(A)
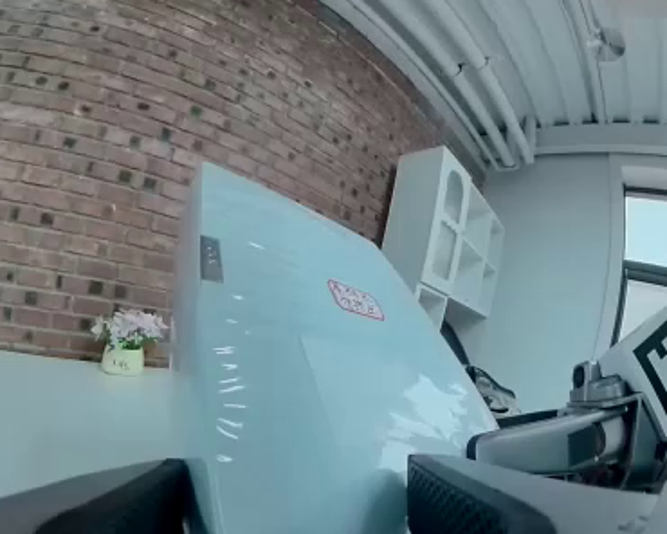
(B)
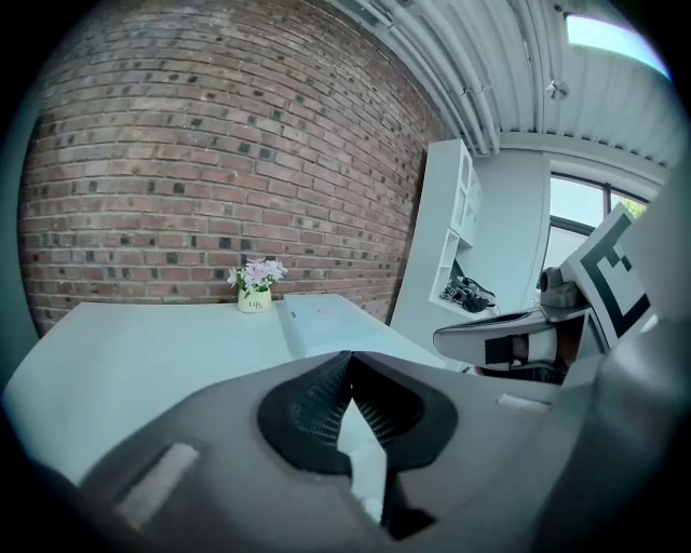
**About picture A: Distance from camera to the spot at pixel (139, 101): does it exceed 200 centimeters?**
No.

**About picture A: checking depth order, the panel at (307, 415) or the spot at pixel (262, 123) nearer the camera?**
The panel at (307, 415).

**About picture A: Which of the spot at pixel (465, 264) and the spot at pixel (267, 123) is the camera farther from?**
The spot at pixel (465, 264).

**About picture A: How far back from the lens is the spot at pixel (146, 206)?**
73.3 centimeters.

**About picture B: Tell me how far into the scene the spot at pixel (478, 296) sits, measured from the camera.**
93.7 centimeters.

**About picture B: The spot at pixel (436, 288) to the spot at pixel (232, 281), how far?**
128.7 centimeters.

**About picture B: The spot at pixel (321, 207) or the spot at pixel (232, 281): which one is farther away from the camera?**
The spot at pixel (321, 207).

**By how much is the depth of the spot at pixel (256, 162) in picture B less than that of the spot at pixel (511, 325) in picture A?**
120.5 centimeters.

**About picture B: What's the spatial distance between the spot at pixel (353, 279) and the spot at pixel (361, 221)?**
33.1 centimeters.

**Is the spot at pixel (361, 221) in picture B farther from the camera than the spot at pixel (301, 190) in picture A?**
No.

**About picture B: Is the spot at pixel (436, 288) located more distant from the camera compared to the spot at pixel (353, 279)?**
Yes.

